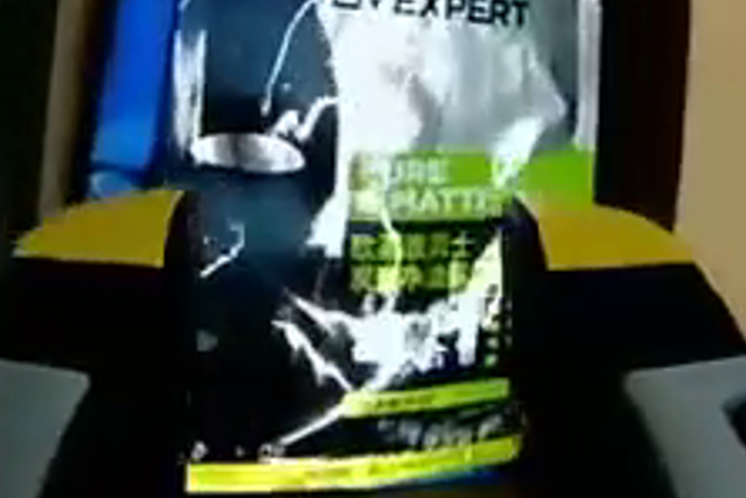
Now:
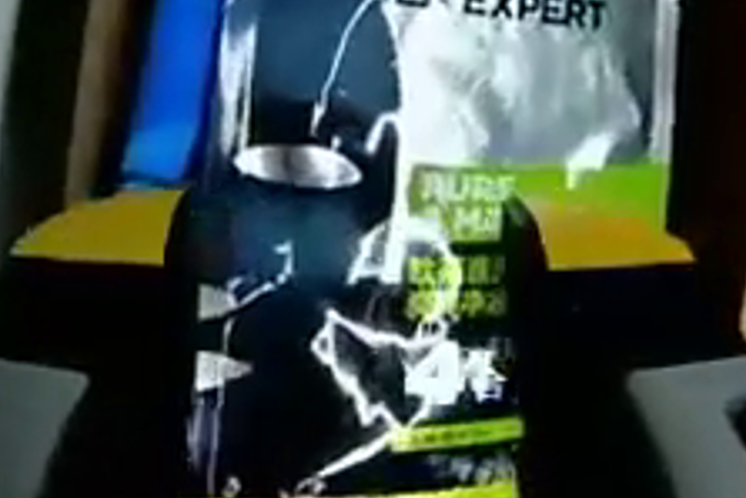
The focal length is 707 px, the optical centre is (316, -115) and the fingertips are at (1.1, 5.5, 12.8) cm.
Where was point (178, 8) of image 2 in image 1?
[137, 13]
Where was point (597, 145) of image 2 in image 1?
[524, 134]
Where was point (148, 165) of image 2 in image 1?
[115, 155]
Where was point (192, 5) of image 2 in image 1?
[149, 10]
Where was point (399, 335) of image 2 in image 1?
[349, 311]
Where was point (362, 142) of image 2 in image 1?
[302, 129]
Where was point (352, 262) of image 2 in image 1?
[302, 240]
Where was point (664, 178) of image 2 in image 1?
[590, 164]
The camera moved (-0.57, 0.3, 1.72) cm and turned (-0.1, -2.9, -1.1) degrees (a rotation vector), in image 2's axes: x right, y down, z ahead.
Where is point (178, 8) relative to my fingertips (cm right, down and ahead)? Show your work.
Same point in image 1: (137, 13)
Lens distortion: small
Corrected for the turn = (137, 13) rotated by (0.1, 2.9, 1.1) degrees = (172, 7)
Parallax in x = 172 - 178 = -6 px, too small to triangulate
Depth by eye ~ 14.9 cm
Right of the camera = (x - centre x) * depth / focal length = (178 - 316) * 14.9 / 707 = -2.9 cm
Down from the camera = (y - centre y) * depth / focal length = (8 - (-115)) * 14.9 / 707 = 2.6 cm
From the fingertips = (right, down, depth) - fingertips = (-2.9, 2.6, 14.9) - (1.1, 5.5, 12.8) = (-4.0, -2.9, 2.1) cm
Between the fingers? no
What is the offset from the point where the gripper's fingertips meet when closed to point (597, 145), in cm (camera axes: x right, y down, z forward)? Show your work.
Same point in image 1: (524, 134)
Lens distortion: too large to triangulate
Depth by eye ~ 15.7 cm
Right of the camera ~ 7.0 cm
Down from the camera ~ 6.4 cm
From the fingertips = (right, down, depth) - fingertips = (7.0, 6.4, 15.7) - (1.1, 5.5, 12.8) = (5.9, 0.9, 2.9) cm
Between the fingers? no
